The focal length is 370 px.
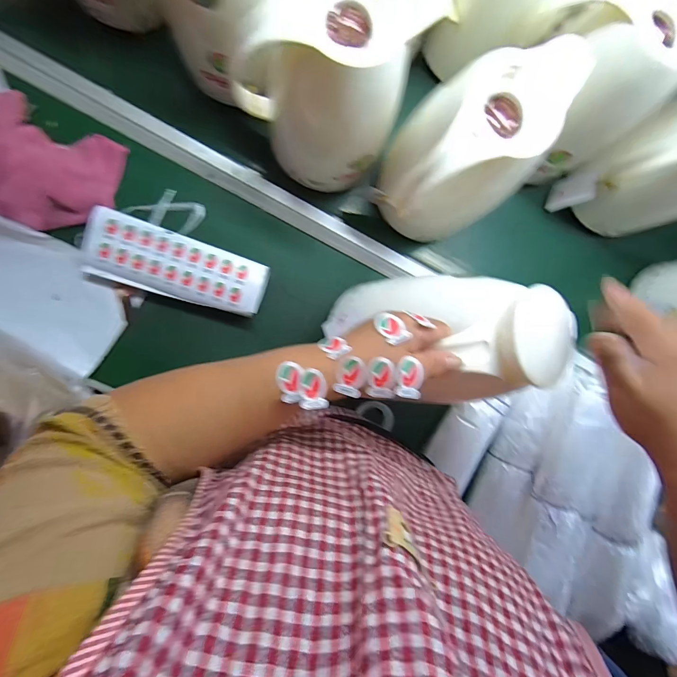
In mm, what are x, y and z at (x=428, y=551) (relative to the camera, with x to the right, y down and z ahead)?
(61, 145, 250)

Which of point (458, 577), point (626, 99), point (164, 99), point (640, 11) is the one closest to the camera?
point (458, 577)

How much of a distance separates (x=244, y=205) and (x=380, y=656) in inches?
20.48

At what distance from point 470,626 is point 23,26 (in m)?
0.881

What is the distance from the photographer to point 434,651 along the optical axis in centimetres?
16.0

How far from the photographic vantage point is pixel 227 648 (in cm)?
16.1

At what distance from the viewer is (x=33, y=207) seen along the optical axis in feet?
1.534

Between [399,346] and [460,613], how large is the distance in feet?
0.552

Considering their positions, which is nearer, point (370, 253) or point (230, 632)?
point (230, 632)

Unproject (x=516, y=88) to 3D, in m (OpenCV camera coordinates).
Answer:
(0.178, -0.249, 0.365)

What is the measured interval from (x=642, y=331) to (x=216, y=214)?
19.91 inches

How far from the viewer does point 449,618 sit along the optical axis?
0.212 metres

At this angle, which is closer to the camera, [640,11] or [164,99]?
[640,11]

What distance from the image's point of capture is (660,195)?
1.632ft

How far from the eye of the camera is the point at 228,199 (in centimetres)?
52.6

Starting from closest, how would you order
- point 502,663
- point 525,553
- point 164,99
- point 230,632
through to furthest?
point 230,632, point 502,663, point 525,553, point 164,99

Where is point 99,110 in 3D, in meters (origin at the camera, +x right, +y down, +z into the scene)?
(-0.327, -0.311, 0.501)

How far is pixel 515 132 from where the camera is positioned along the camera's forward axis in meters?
0.370

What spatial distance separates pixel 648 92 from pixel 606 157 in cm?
11.4

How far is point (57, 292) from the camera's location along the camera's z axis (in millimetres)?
501

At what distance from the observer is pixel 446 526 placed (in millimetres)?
287

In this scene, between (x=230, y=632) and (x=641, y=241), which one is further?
(x=641, y=241)

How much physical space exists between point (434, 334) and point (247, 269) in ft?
0.994
